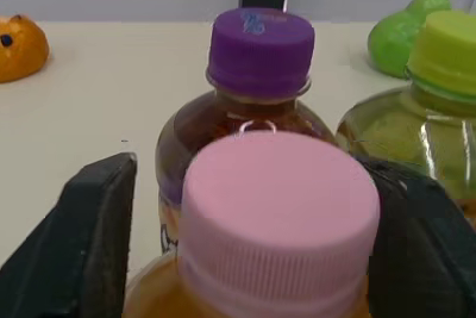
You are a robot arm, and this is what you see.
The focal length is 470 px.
Which side of the photo is the green pear-shaped toy not on, right or left?
=> left
In a camera frame with z pointing forward, is the z-offset from the pink cap located at column 281, row 209 to the green pear-shaped toy negative or positive?
=> positive
Which way should a virtual pan shift the view, left or right, so that the green pear-shaped toy drifts toward the edge?
=> left
Moving your eyes upward from the bottom of the picture, which do you hit first: the pink cap located at column 281, row 209 or the purple cap located at column 262, row 48?
=> the pink cap
